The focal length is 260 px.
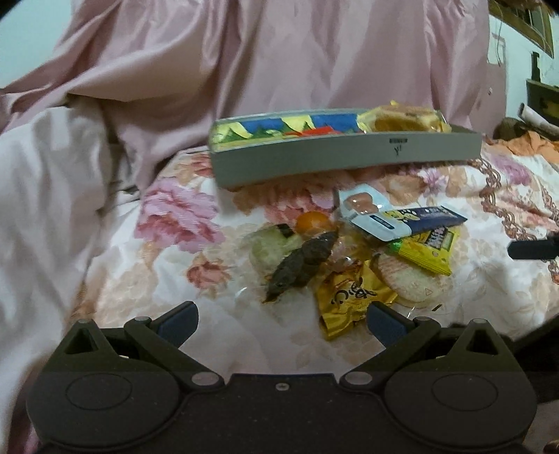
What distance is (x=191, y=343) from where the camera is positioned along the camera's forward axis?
17.8 cm

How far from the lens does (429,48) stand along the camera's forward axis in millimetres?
506

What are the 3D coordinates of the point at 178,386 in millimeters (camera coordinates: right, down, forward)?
(-26, 36, 54)

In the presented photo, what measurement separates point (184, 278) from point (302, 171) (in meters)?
0.15

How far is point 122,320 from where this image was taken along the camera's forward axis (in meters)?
0.20

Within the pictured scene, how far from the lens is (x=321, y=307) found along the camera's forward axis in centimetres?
19.7

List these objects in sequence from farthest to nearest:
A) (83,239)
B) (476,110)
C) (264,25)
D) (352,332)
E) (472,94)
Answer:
(476,110), (472,94), (264,25), (83,239), (352,332)

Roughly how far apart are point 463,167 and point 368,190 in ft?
0.51

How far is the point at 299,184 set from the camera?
0.28 m

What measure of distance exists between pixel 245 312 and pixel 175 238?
10.8 centimetres

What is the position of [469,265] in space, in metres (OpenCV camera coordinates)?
(0.195, 0.026, 0.222)

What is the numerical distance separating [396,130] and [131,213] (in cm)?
36.7

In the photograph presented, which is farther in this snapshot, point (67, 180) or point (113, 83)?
point (113, 83)

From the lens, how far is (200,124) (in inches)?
16.25

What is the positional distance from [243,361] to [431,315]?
6.06 inches

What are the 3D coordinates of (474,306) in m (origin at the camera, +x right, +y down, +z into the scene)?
(0.174, 0.059, 0.185)

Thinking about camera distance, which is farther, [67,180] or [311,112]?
[311,112]

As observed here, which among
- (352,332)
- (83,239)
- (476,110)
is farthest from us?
(476,110)

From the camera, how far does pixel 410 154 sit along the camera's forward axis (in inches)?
9.65

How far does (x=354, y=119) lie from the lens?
444 millimetres

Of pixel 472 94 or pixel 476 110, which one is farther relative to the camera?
pixel 476 110

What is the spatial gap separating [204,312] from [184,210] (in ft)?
0.40

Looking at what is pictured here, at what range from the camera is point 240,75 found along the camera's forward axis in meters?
0.46
